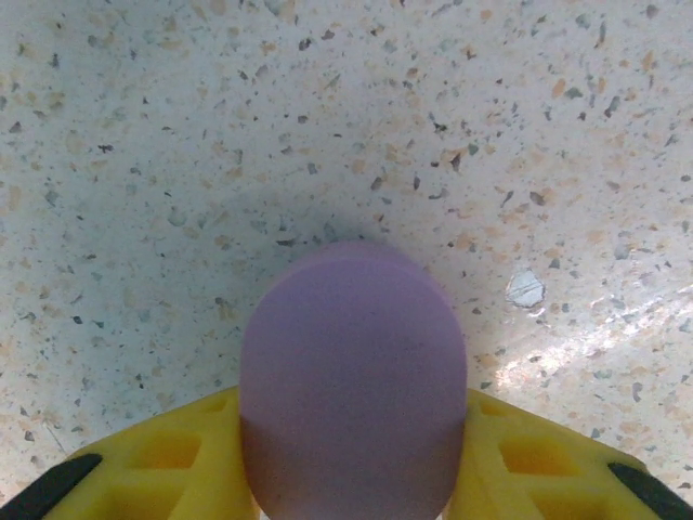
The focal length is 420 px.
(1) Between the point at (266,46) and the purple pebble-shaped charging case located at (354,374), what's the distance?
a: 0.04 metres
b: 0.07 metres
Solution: b
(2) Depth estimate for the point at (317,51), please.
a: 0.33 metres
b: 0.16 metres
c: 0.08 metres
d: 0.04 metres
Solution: c
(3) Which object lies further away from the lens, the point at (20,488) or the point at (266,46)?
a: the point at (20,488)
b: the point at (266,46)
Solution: a
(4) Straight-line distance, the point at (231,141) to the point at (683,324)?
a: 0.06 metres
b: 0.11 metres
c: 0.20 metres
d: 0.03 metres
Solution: b
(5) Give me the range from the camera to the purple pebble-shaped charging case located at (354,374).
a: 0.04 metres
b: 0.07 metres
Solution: b
